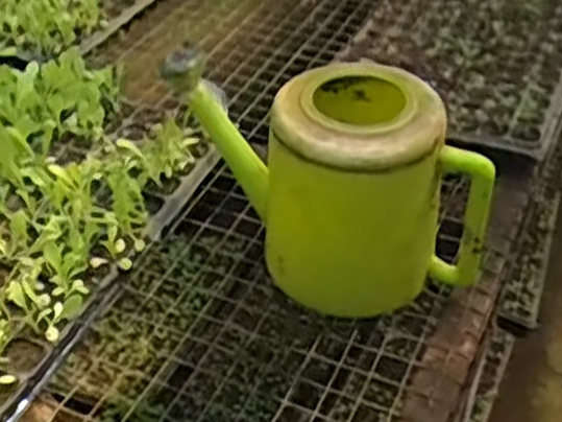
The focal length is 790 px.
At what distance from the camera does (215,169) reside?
0.940 metres

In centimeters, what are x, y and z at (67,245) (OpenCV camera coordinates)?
(-20.4, 3.3, 74.4)

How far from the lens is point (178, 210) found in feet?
2.728

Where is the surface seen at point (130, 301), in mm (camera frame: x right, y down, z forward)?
(-375, 225, 1954)

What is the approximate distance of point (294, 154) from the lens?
65.9 cm

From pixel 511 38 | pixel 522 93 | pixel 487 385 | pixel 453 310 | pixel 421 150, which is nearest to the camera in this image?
pixel 421 150

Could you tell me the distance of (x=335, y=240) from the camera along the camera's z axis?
68.5 centimetres

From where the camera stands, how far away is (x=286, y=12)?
137.5 cm

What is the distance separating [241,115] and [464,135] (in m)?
0.287

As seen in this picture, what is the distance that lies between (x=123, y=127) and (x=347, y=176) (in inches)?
15.70

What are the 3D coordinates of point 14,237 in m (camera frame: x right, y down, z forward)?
(-0.257, 0.026, 0.748)

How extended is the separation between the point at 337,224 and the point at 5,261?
32.2 cm

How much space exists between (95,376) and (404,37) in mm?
994

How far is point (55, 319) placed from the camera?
66.6 centimetres

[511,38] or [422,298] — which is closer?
[422,298]

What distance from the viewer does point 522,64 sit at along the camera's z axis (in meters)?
1.139

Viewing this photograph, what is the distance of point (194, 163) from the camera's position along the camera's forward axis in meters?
0.890

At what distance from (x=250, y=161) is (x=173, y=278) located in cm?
133.1

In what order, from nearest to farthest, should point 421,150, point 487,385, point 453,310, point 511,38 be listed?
point 421,150 → point 453,310 → point 511,38 → point 487,385

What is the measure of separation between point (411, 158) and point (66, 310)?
0.317 metres

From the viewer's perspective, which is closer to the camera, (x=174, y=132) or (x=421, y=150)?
(x=421, y=150)

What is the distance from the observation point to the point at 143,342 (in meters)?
1.822

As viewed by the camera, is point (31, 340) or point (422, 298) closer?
point (31, 340)
